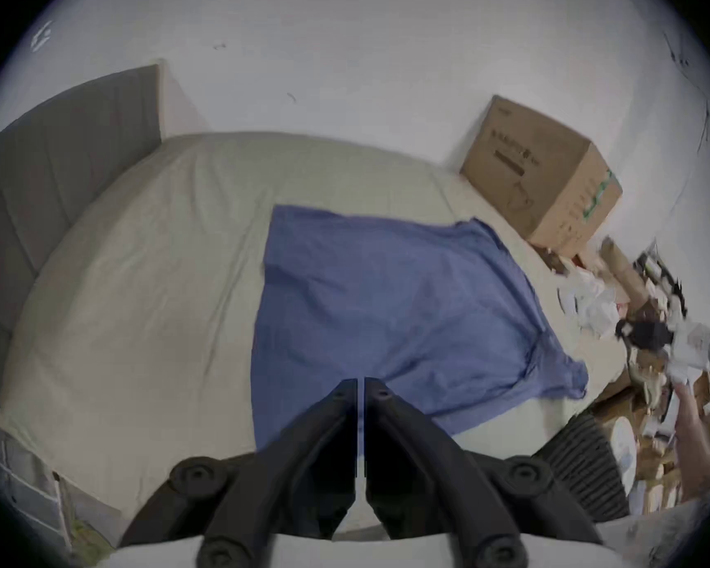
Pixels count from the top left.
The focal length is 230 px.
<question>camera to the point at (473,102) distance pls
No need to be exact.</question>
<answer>80 centimetres</answer>
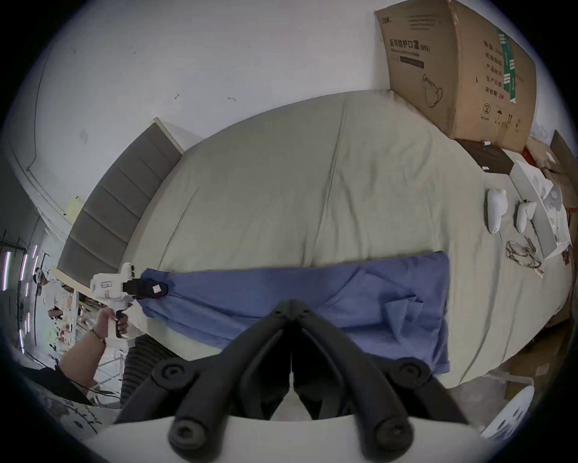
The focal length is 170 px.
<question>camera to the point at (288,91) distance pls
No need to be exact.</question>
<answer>76 centimetres</answer>
